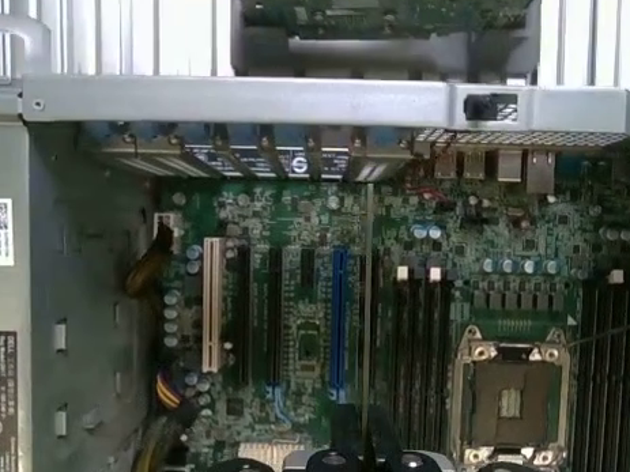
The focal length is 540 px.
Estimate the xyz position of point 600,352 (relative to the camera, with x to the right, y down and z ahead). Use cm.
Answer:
(18.9, 7.7, 34.7)

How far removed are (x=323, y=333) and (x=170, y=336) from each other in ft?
0.327

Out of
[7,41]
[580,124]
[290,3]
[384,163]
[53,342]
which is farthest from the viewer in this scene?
[7,41]

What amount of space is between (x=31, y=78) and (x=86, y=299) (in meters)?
0.106

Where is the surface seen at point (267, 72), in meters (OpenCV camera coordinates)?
(-0.032, -0.110, 0.371)

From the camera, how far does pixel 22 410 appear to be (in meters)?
0.205

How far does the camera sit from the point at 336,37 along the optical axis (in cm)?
35.0

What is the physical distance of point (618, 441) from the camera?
348 mm

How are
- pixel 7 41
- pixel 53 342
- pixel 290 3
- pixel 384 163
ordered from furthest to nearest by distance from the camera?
1. pixel 7 41
2. pixel 290 3
3. pixel 384 163
4. pixel 53 342

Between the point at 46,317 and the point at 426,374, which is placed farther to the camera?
the point at 426,374

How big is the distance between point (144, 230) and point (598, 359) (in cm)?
30.8

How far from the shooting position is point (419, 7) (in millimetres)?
305

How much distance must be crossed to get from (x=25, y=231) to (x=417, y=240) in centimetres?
23.0

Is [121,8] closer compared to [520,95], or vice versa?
[520,95]

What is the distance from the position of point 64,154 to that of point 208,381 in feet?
0.584

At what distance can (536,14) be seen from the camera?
1.204ft

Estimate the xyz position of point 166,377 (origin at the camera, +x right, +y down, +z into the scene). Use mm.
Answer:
(-92, 88, 325)

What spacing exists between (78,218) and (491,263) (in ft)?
0.797

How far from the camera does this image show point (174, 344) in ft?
1.131

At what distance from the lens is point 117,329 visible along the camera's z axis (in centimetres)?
29.8

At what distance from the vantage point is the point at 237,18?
14.56 inches

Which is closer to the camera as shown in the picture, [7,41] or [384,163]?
[384,163]

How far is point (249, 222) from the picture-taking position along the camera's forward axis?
1.155ft
